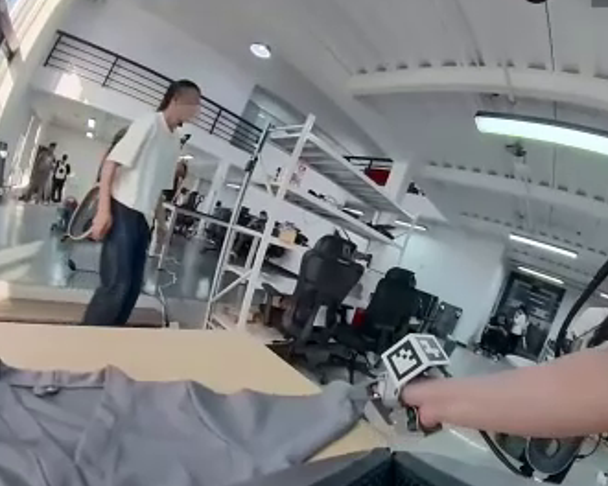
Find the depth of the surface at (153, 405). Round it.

The surface at (153, 405) sits about 0.4 m away.

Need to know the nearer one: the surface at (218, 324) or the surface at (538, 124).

The surface at (538, 124) is the nearer one.

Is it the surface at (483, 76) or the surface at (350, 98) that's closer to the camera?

It's the surface at (483, 76).

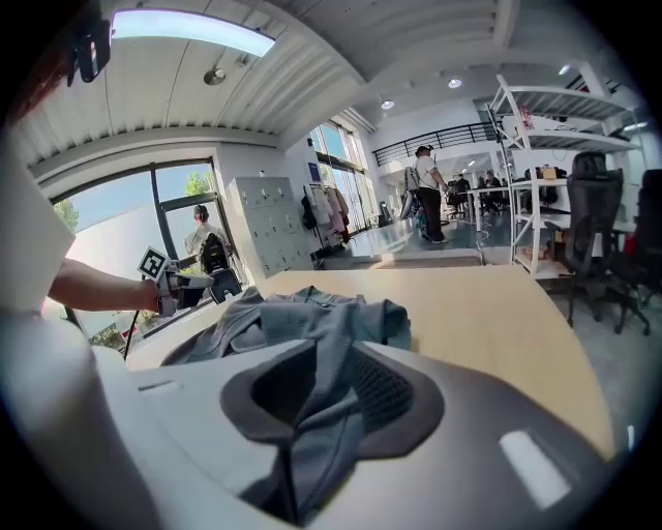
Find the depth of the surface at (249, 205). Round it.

The surface at (249, 205) sits about 1.8 m away.

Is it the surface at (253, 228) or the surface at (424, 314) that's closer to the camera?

It's the surface at (424, 314).

